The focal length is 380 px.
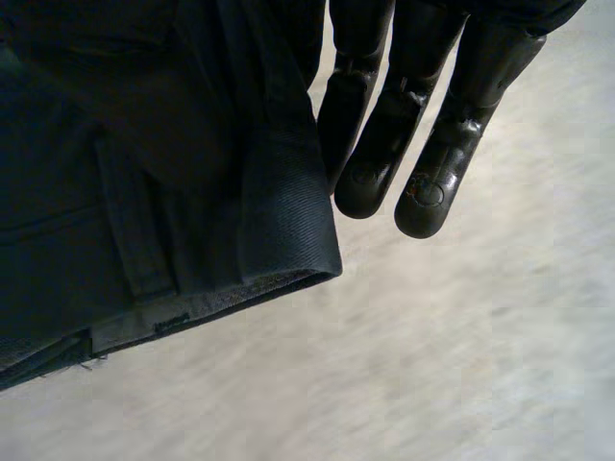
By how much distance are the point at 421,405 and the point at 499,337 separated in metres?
0.110

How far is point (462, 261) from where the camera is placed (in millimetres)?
412

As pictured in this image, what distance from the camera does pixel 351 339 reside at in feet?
1.291

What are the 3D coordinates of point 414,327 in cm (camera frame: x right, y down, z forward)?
(11.6, 10.6, 39.8)

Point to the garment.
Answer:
(145,144)

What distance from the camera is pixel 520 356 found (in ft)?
1.305

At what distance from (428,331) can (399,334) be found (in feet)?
0.102

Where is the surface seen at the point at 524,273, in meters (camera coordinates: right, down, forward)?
(0.241, 0.050, 0.412)

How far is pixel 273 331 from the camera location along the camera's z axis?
0.391 metres

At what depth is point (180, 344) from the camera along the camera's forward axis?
1.261 feet

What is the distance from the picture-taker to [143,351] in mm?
381

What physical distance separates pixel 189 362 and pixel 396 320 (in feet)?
0.712

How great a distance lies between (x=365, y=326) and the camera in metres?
0.396

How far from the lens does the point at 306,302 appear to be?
39.7 cm

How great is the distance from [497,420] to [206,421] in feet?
0.974
